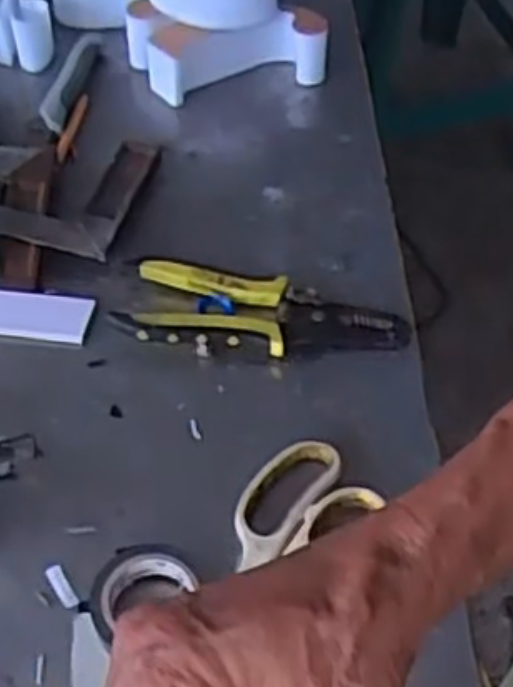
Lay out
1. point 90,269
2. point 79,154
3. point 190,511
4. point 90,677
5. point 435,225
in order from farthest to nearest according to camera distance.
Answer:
point 435,225 > point 79,154 > point 90,269 > point 190,511 > point 90,677

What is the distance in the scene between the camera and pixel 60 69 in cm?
78.2

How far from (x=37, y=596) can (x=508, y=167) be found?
4.546 ft

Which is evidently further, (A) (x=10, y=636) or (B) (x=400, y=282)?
(B) (x=400, y=282)

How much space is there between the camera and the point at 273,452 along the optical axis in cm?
58.9

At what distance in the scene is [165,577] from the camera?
0.54m

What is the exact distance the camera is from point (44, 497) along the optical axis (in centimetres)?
57.1

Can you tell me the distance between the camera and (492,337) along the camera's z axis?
1562 mm

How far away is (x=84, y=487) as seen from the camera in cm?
57.3

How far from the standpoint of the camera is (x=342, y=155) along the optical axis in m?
0.75

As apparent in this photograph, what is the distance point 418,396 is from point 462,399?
0.89 meters

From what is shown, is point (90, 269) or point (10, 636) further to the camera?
point (90, 269)

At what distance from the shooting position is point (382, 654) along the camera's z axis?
0.969 feet

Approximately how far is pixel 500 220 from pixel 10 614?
1.36 m

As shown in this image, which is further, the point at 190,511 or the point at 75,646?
the point at 190,511

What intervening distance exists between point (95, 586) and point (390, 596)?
25.9 centimetres

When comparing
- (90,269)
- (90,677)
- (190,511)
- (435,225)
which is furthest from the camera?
(435,225)

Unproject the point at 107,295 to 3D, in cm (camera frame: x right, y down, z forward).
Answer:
(-9.2, -2.9, 65.9)

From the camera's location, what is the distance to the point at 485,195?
5.693 feet

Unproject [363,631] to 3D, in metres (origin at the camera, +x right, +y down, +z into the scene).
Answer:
(0.030, 0.081, 0.295)

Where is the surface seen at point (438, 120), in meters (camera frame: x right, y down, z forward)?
(0.288, -0.349, 1.711)

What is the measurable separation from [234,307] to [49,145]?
0.18m

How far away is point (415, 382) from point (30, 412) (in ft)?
0.73
